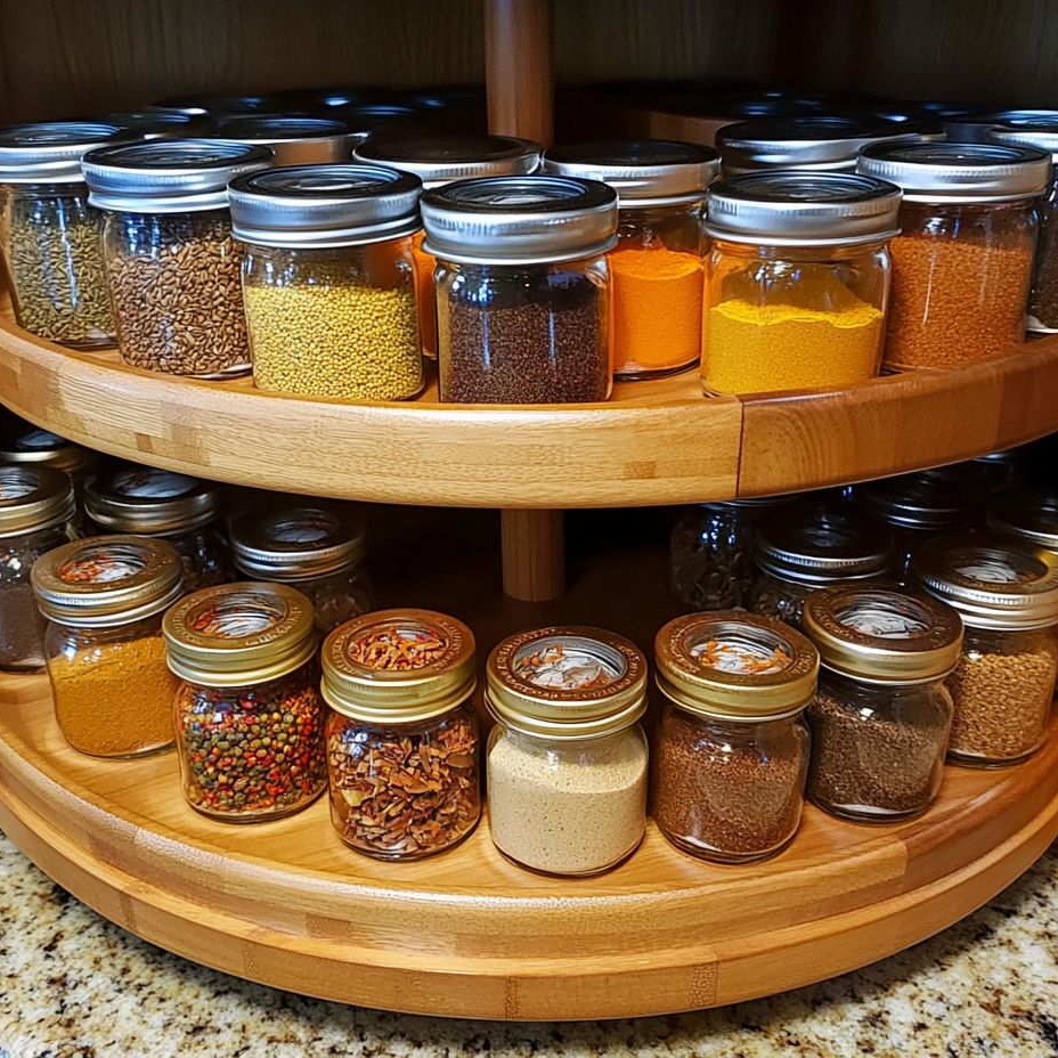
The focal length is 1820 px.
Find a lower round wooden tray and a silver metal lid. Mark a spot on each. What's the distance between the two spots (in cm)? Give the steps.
Lower round wooden tray: pixel (488, 898), depth ≈ 71.4 cm
Silver metal lid: pixel (520, 219), depth ≈ 65.9 cm
Difference in the image plane ≈ 25.7 cm
Depth difference = 71.4 - 65.9 = 5.5 cm
Straight-line distance = sqrt(difference in the image plane^2 + depth difference^2) = sqrt(25.7^2 + 5.5^2) = 26.3 cm
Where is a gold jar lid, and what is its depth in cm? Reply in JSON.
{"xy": [737, 665], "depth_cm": 73.0}
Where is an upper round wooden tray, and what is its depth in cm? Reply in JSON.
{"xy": [552, 439], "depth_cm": 64.4}
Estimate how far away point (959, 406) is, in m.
0.668
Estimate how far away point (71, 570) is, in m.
0.801
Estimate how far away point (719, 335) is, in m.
0.700
